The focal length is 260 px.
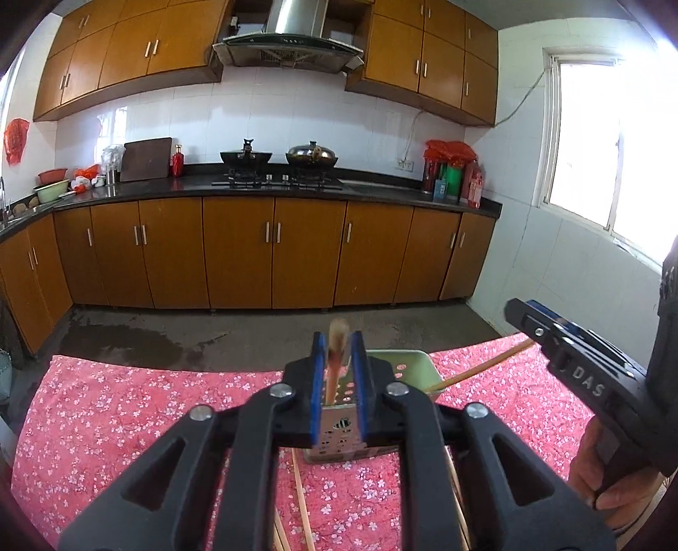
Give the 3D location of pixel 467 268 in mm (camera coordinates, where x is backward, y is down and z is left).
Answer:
(-1773, -58, -972)

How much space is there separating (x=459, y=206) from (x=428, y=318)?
2.604ft

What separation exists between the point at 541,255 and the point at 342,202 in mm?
1296

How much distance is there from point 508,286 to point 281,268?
5.022 ft

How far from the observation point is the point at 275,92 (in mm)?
1415

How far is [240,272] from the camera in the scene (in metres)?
1.362

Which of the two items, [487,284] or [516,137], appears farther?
[487,284]

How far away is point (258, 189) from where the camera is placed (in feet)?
3.907

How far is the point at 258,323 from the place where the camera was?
4.815ft

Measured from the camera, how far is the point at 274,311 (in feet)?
5.213

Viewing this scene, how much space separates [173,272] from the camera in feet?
4.089

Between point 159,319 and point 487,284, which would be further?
point 487,284

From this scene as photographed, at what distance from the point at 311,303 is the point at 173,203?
3.226 ft

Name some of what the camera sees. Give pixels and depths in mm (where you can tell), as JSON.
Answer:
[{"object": "kitchen counter", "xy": [276, 189], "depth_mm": 1219}, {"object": "window", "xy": [606, 157]}, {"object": "bare concrete floor", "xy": [212, 335], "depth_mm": 1299}, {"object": "wooden chopstick", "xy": [335, 352]}]

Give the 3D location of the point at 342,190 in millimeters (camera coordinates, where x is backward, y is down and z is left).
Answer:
(-1371, -471, -27)

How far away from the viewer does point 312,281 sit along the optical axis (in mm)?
1503

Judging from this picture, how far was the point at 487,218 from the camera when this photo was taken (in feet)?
5.298

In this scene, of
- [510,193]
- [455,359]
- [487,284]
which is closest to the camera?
[455,359]
